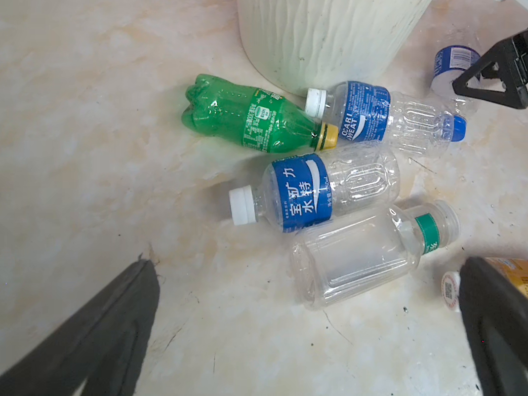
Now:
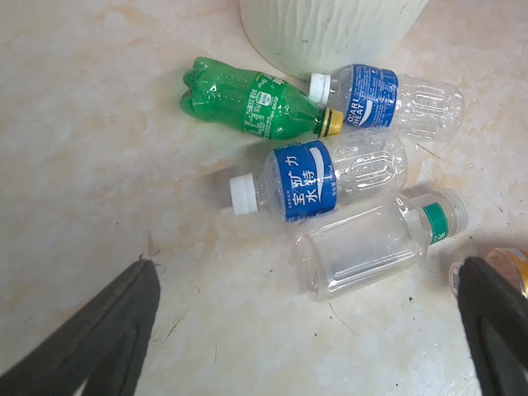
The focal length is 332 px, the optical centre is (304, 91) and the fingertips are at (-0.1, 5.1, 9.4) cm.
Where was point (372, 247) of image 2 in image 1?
[367, 257]
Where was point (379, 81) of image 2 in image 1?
[371, 97]
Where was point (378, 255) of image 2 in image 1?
[372, 264]
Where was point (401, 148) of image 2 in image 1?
[394, 161]
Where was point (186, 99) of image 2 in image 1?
[188, 114]
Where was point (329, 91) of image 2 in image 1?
[324, 106]
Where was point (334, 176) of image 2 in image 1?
[329, 187]
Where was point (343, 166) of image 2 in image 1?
[338, 178]
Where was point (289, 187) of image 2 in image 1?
[286, 198]
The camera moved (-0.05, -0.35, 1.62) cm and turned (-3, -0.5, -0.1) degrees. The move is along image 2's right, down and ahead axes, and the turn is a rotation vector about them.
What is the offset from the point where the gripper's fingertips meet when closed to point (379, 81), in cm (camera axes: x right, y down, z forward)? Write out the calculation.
Same point in image 1: (371, 97)
Lens distortion: small
Without the rotation = (371, 97) rotated by (3, 0.5, 0.1) degrees = (374, 80)
Disparity in x = 374 - 379 = -5 px, too small to triangulate
Depth ≈ 33.7 cm
Right of the camera = (x - centre x) × depth / focal length = (379 - 304) × 33.7 / 332 = 7.6 cm
Down from the camera = (y - centre y) × depth / focal length = (81 - 91) × 33.7 / 332 = -1.0 cm
From the fingertips = (right, down, depth) - fingertips = (7.6, -1.0, 33.7) - (-0.1, 5.1, 9.4) = (7.7, -6.1, 24.3) cm
Is that point where the fingertips would close? no
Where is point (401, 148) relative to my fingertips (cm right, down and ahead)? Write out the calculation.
Same point in image 1: (394, 161)
Lens distortion: small
Without the rotation = (394, 161) rotated by (3, 0.5, 0.1) degrees = (396, 143)
Disparity in x = 396 - 401 = -5 px, too small to triangulate
Depth ≈ 30.8 cm
Right of the camera ≈ 9.0 cm
Down from the camera ≈ 5.0 cm
From the fingertips = (right, down, depth) - fingertips = (9.0, 5.0, 30.8) - (-0.1, 5.1, 9.4) = (9.1, -0.1, 21.4) cm
Is that point where the fingertips would close? no
